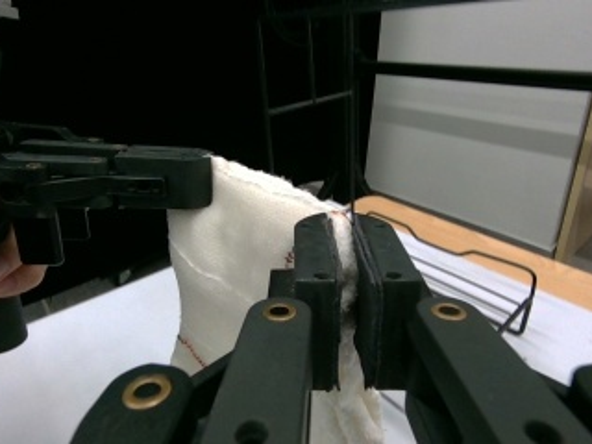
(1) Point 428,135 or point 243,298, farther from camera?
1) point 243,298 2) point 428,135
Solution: 2)
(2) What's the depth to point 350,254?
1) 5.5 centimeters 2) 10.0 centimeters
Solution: 2)
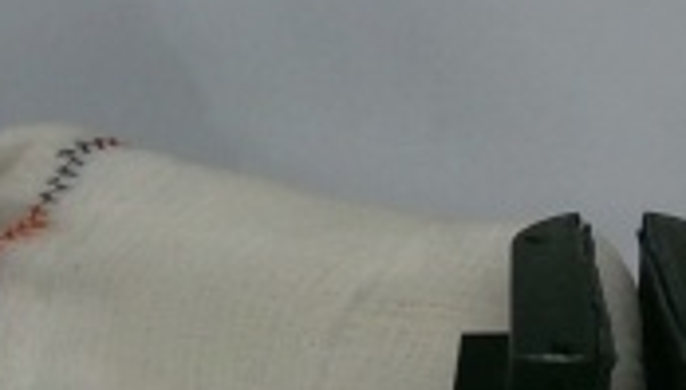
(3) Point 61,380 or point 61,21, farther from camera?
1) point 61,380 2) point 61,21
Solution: 2)
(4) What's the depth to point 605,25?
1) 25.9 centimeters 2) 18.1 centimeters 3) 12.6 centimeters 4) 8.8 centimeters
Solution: 2)
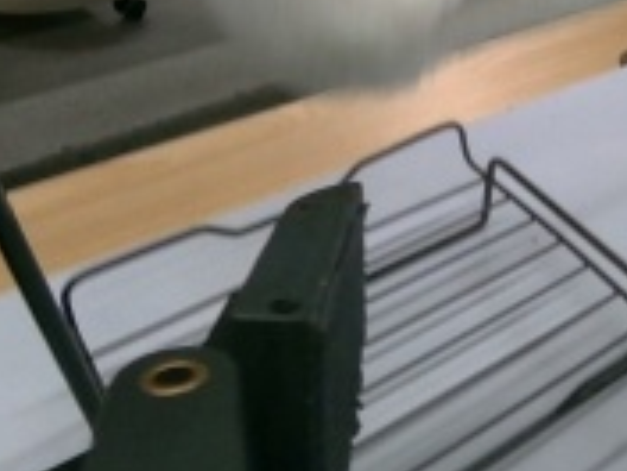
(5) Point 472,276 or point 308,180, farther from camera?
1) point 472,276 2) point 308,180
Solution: 2)
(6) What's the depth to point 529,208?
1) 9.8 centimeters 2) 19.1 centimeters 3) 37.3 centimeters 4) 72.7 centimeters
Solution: 3)
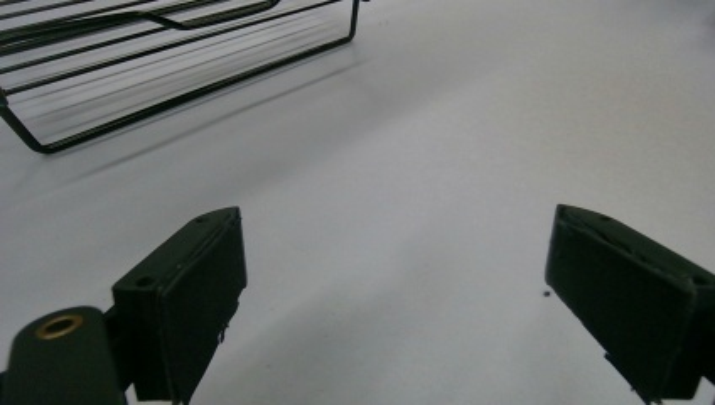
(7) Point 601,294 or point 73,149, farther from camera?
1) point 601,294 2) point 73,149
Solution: 2)
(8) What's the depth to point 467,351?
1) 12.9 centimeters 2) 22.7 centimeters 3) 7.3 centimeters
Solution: 1)
